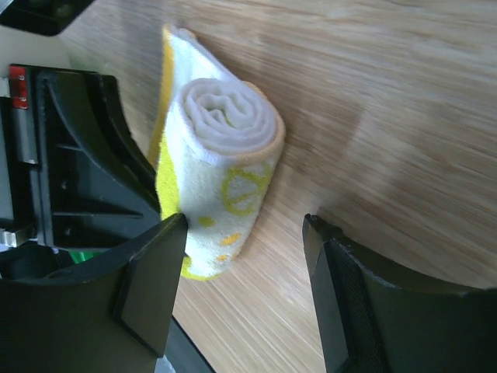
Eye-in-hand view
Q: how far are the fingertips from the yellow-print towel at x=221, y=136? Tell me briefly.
I estimate 53 millimeters.
